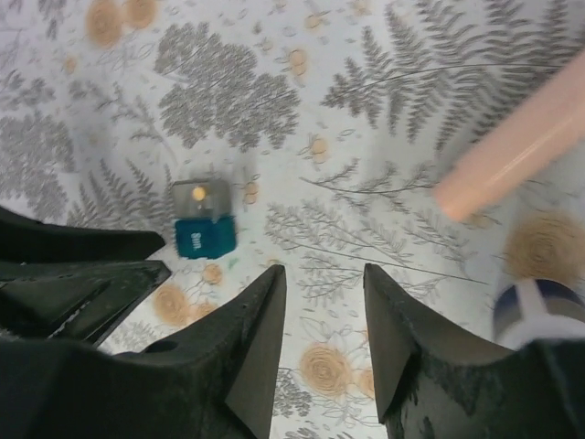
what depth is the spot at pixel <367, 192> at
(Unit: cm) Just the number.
25.6

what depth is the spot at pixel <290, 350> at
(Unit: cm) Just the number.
30.2

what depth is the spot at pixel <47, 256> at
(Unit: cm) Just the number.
28.5

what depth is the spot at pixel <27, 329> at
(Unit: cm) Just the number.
23.8

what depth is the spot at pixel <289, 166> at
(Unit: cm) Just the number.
27.9

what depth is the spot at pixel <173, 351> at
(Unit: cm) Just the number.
7.1

